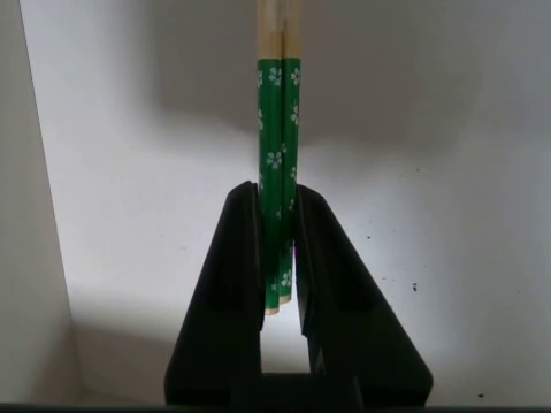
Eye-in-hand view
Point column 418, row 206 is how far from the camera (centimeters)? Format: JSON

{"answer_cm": 15.4}

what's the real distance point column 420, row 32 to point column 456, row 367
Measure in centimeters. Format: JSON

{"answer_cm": 15.4}

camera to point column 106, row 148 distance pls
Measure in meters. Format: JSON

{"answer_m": 0.155}

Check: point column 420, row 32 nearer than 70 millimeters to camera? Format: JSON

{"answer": false}

